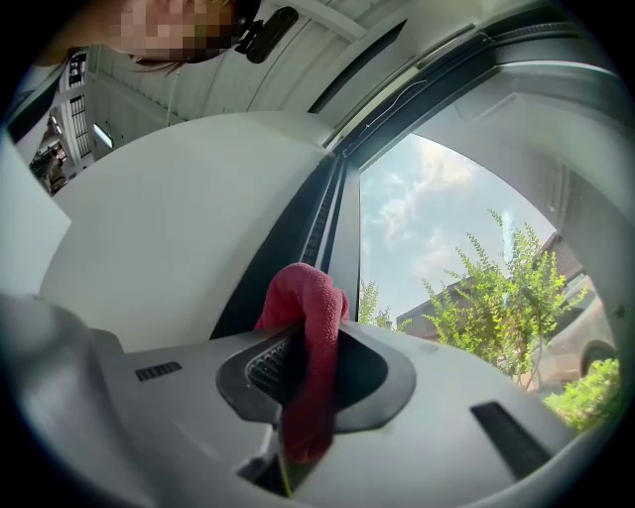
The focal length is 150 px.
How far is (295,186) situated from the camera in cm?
27.1

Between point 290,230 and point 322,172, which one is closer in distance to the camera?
point 290,230

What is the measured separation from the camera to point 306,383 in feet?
0.255

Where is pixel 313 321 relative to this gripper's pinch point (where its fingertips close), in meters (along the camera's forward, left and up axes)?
(-0.020, -0.002, 0.009)

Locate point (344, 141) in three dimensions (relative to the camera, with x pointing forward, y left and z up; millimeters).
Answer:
(429, -79, 360)

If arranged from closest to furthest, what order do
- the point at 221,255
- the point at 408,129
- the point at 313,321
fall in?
1. the point at 313,321
2. the point at 221,255
3. the point at 408,129

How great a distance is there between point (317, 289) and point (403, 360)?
2.42 inches

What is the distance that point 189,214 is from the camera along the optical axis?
0.125m

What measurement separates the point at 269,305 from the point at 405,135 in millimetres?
606

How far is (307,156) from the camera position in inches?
14.57

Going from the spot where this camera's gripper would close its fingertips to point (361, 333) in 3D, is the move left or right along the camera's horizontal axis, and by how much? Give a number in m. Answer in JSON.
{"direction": "right", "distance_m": 0.031}

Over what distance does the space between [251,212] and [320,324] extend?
0.163 m

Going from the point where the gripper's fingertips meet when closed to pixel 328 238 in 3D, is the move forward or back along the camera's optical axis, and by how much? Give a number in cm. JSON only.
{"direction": "forward", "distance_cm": 7.9}

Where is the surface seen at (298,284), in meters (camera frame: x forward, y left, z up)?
(0.101, 0.016, -0.024)

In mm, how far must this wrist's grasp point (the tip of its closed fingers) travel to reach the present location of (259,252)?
100

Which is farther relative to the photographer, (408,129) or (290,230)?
(408,129)

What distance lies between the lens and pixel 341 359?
8.0 cm

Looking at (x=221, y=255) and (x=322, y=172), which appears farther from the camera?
(x=322, y=172)

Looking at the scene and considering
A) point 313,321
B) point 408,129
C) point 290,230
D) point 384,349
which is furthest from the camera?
point 408,129

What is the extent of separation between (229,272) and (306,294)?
0.294ft

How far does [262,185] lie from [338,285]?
0.189 metres

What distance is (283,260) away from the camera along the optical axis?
17.7 cm

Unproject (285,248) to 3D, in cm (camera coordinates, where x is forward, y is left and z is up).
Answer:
(18.8, 4.6, 0.2)

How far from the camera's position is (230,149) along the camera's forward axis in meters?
0.202

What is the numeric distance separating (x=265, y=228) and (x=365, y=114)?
48.7 cm

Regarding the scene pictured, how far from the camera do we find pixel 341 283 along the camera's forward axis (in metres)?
0.164

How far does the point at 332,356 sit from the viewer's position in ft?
0.261
